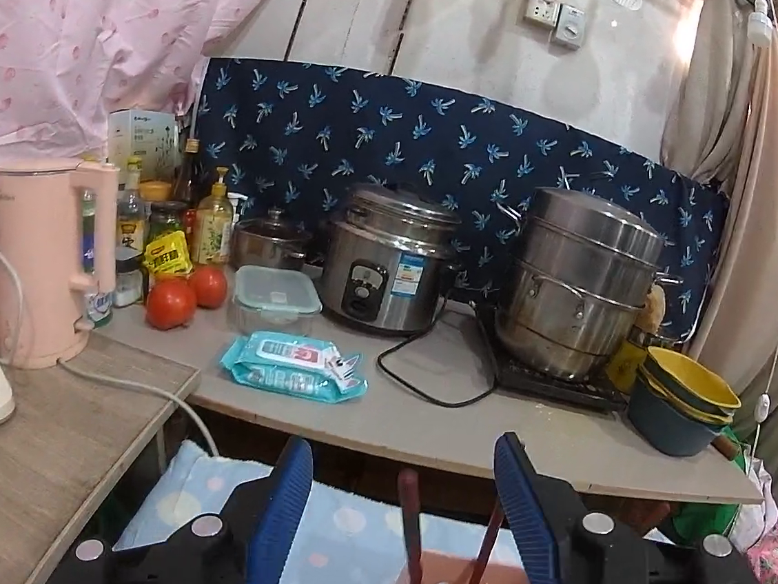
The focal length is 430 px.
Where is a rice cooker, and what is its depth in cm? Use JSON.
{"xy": [393, 260], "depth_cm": 73.5}
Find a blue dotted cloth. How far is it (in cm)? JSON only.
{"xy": [324, 546], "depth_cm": 36.8}
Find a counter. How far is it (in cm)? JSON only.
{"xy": [469, 429], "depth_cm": 60.4}
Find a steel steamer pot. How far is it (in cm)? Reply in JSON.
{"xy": [579, 284], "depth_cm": 66.4}
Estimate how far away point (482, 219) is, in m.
0.998
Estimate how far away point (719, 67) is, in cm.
76.0
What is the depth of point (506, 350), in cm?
78.4
